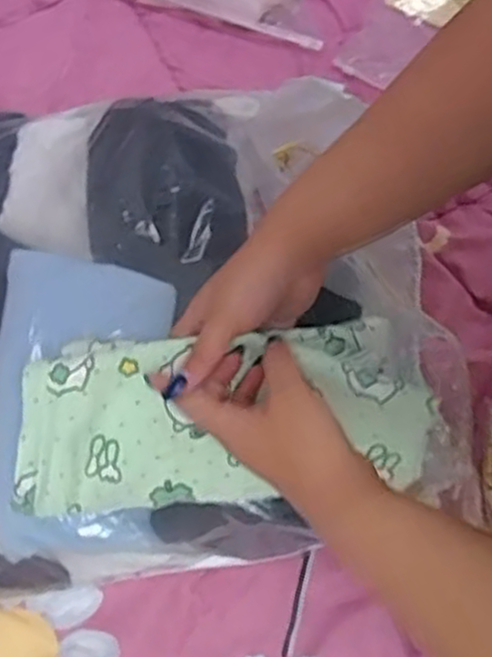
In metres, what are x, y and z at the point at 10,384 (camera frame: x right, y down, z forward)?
(-0.183, 0.041, 0.606)

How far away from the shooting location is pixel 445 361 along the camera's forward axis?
23.17 inches

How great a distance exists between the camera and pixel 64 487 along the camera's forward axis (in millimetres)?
523

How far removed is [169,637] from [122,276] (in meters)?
0.304

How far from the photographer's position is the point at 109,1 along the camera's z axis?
0.860 meters

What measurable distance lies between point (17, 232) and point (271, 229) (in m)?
0.292

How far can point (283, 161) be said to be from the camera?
669 millimetres

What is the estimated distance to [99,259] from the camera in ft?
2.013

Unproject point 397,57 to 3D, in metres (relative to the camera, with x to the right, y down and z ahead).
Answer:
(0.162, -0.293, 0.814)

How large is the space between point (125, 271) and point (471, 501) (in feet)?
1.007

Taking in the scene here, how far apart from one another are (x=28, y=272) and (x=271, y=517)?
26.2cm

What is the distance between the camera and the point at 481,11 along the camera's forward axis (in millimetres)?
400

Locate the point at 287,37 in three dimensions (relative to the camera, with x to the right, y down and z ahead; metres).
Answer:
(0.045, -0.315, 0.809)

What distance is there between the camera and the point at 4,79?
2.732ft

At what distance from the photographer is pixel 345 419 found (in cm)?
50.6

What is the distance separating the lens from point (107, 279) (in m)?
0.612

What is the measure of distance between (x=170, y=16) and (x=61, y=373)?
519 millimetres

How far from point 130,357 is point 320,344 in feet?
0.408
